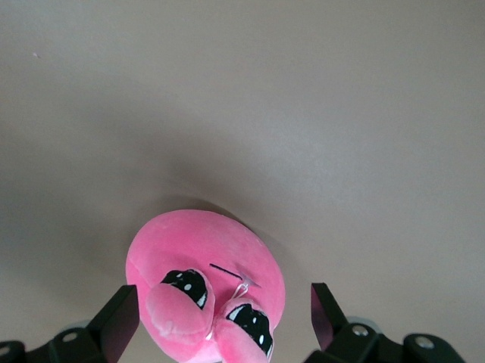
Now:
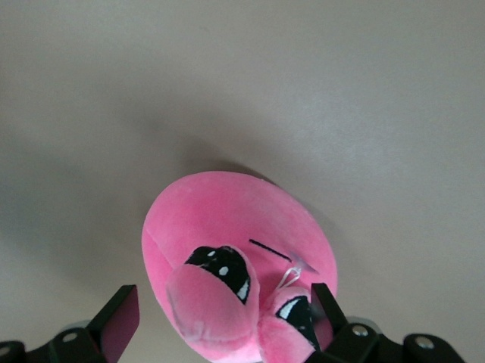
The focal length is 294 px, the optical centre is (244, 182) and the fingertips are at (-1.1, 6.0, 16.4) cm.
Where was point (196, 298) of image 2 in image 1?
[167, 306]
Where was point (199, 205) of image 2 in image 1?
[171, 238]
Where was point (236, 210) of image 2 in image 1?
[200, 241]
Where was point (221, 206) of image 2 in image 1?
[188, 239]
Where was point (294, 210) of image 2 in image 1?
[247, 239]
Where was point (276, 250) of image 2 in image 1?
[230, 271]
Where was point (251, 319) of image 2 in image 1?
[206, 319]
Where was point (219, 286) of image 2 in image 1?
[184, 298]
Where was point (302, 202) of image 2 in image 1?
[257, 231]
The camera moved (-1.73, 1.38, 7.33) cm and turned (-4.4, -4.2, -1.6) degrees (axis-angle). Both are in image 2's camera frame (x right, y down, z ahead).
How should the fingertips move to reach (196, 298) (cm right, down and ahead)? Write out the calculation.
Match in image 1: (167, 306)
Lens distortion: small
With the camera's turn undone = (167, 306) rotated by (4.4, 4.2, 1.6) degrees = (189, 277)
Shift in y = 277 - 298 = -21 px
Pixels from centre = 277 - 182 = 95 px
Depth = (focal length * move down - pixels from centre * move ahead) / shift = (294 * 1.38 - 95 * 7.33) / (-21) = (405.72 - 696.35) / (-21) = -290.63 / (-21) = 13.8 cm
Right of the camera = (x - centre x) * depth / focal length = (196 - 244) * 13.8 / 294 = -2.3 cm
Down from the camera = (y - centre y) * depth / focal length = (298 - 182) * 13.8 / 294 = 5.4 cm
Offset = (right, down, depth) - fingertips = (-2.3, 5.4, 13.8) - (-1.1, 6.0, 16.4) = (-1.2, -0.6, -2.6) cm
Would the fingertips close on that exact spot? yes
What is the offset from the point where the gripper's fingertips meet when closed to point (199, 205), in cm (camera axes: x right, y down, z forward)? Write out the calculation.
Match in image 1: (171, 238)
Lens distortion: small
With the camera's turn undone = (171, 238) rotated by (4.4, 4.2, 1.6) degrees = (193, 213)
Shift in y = 213 - 205 = 8 px, too small to triangulate
Depth by eye ≈ 21.2 cm
Right of the camera = (x - centre x) * depth / focal length = (199 - 244) * 21.2 / 294 = -3.2 cm
Down from the camera = (y - centre y) * depth / focal length = (205 - 182) * 21.2 / 294 = 1.7 cm
Offset = (right, down, depth) - fingertips = (-3.2, 1.7, 21.2) - (-1.1, 6.0, 16.4) = (-2.1, -4.3, 4.8) cm
Would the fingertips close on that exact spot? no
